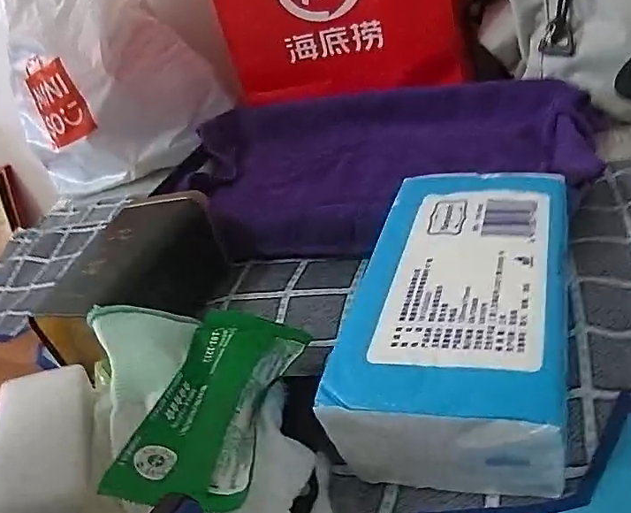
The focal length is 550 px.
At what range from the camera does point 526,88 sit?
1.417ft

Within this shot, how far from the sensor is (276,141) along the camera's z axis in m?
0.53

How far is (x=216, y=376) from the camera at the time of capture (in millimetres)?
222

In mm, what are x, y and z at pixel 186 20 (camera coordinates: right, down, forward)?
(-170, -290, 618)

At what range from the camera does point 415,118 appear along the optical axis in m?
0.48

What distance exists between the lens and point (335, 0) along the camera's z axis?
46.1 cm

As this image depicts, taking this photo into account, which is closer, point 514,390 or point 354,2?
point 514,390

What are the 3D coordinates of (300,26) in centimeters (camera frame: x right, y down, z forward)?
(-2.3, -21.8, 48.8)

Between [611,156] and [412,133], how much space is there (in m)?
0.17

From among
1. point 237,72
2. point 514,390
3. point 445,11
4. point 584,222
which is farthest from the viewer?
point 237,72

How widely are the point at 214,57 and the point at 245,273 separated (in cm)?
35.4

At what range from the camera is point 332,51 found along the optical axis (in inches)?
19.43

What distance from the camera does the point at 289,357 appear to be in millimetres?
239

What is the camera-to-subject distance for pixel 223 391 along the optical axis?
0.21 meters

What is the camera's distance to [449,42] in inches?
17.96

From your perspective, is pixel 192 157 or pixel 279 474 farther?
pixel 192 157

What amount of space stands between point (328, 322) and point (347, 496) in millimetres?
112

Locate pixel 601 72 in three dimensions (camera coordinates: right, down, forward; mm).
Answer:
(231, -166, 400)

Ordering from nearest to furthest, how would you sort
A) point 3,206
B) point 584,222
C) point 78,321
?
point 78,321 < point 584,222 < point 3,206

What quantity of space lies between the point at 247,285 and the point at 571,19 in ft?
1.12

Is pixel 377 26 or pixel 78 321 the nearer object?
pixel 78 321

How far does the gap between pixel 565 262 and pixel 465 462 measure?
96mm

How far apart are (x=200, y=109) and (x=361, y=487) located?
17.55 inches
